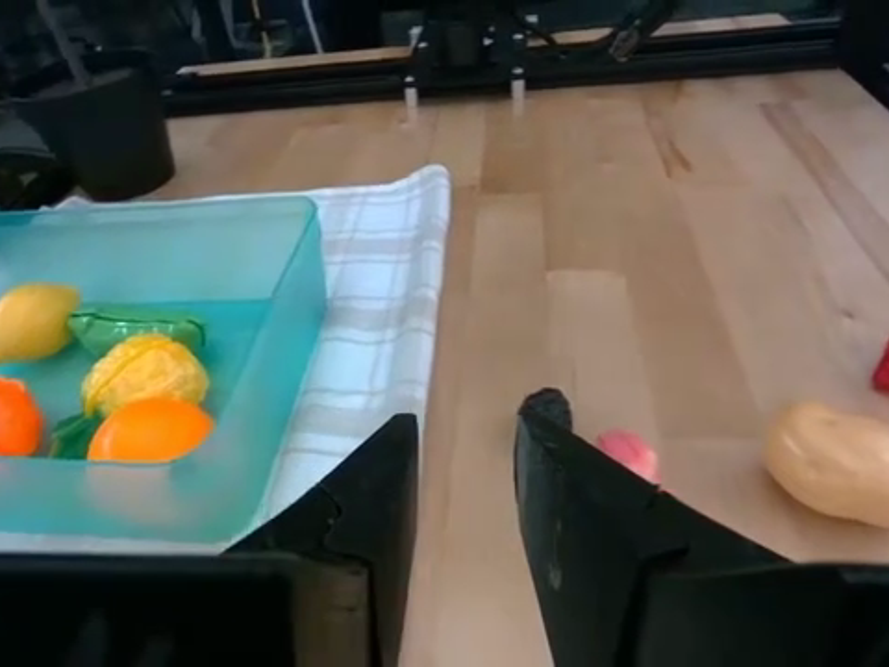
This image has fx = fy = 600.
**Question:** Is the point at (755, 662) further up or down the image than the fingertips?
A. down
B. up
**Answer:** A

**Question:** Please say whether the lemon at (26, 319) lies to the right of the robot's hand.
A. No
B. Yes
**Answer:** A

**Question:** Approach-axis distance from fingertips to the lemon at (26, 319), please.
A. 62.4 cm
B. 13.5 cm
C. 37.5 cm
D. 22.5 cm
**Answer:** D

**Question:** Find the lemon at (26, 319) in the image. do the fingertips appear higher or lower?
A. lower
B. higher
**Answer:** A

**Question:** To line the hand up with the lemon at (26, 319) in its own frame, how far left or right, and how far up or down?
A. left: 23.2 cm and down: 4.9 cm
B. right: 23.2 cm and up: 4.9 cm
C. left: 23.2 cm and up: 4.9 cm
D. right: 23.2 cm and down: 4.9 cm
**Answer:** A

